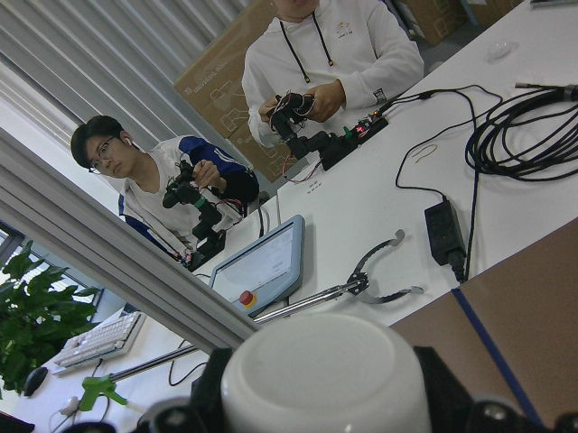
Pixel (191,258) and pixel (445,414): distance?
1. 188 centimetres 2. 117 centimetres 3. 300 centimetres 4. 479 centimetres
2
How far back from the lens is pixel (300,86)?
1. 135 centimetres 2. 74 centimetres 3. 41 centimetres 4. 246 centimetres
1
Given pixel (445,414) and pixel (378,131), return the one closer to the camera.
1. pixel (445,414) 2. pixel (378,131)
1
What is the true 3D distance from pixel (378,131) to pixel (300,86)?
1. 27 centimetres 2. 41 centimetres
2
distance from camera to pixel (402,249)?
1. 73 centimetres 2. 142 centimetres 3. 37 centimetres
1
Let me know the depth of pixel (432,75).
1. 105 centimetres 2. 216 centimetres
1
